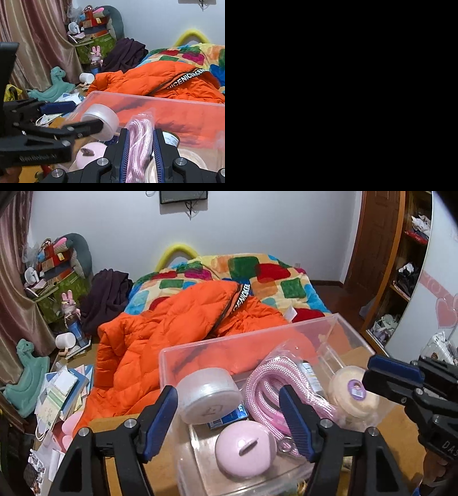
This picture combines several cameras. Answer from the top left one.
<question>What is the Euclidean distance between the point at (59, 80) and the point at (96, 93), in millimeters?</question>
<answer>1728 mm</answer>
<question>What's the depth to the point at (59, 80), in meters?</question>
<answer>1.876 m</answer>
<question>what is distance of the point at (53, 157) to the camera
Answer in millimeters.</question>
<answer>112 mm</answer>
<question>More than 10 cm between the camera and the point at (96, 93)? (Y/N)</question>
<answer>Y</answer>
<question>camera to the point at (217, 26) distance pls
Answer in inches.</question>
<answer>46.0 in</answer>
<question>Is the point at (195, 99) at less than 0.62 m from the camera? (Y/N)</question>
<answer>Y</answer>
